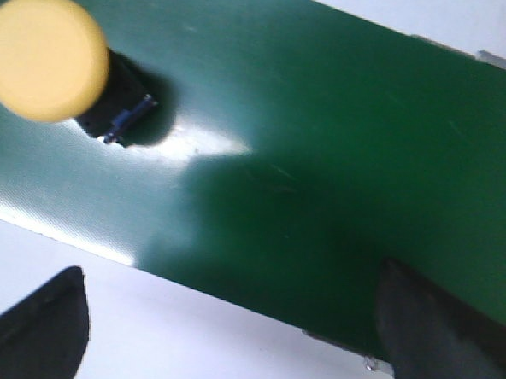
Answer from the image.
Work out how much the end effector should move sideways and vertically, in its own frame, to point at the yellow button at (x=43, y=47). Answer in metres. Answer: The alignment correction needed for the yellow button at (x=43, y=47) in the tool frame is 0.062 metres left and 0.064 metres up.
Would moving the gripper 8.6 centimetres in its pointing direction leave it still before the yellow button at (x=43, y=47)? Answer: No
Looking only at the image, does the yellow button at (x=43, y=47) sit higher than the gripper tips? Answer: Yes.
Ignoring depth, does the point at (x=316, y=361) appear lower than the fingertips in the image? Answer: Yes.
